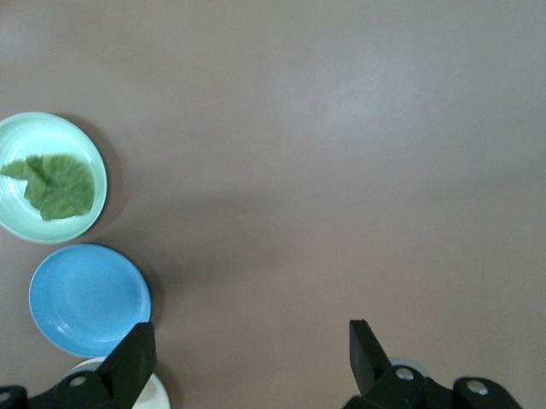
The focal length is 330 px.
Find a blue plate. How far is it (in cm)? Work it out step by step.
Location: (88, 293)
Edges: (43, 334), (129, 261)
Span in the image = sqrt((129 - 43)**2 + (334 - 261)**2) = 113 px
Real span ~ 19.3 cm
Distance from the camera = focal length * real span / span in the image = 330 * 19.3 / 113 = 56.4 cm
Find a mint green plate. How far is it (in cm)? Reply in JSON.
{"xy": [29, 134], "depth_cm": 49.6}
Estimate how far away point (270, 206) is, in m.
0.53
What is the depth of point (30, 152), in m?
0.50
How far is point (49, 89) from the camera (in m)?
0.50
